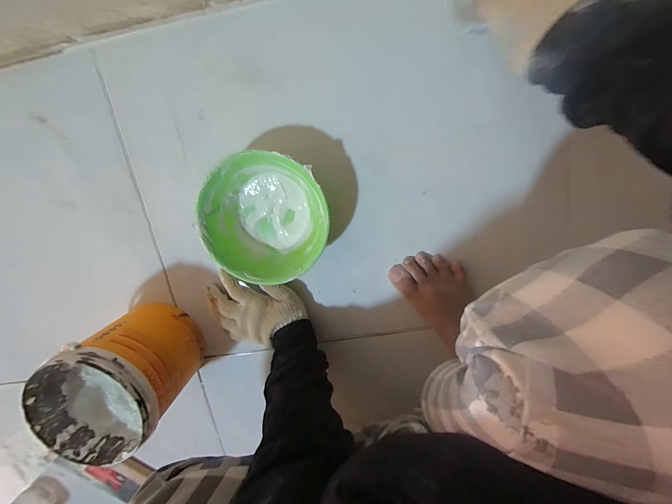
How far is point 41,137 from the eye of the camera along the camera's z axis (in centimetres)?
59.2

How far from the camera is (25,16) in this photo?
1.145ft

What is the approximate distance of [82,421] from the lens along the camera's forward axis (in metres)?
0.44

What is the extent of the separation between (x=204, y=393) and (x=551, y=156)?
659mm

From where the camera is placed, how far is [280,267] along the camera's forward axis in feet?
1.42

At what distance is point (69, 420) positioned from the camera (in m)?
0.43

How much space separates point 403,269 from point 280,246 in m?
0.19

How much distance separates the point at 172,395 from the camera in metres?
0.46

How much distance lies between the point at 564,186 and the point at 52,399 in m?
0.74

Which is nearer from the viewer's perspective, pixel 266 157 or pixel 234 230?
pixel 266 157

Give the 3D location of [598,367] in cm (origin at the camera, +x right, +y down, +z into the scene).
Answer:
(10.7, 4.7, 12.8)

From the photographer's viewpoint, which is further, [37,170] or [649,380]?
[37,170]

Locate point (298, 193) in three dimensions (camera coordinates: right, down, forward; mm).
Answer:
(-52, -81, 436)

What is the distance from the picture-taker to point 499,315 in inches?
7.42

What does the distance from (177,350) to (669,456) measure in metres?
0.51

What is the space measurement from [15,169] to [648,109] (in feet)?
2.84

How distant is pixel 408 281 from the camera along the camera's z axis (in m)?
0.46

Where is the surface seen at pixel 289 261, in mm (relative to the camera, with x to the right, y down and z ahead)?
(-65, 13, 435)

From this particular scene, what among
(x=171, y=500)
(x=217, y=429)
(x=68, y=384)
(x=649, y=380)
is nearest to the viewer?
(x=649, y=380)

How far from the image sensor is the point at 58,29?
37.6 cm

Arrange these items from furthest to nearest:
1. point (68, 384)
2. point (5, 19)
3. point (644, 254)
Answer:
point (68, 384) > point (5, 19) > point (644, 254)

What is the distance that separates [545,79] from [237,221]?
1.284 feet

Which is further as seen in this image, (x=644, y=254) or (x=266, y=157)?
(x=266, y=157)
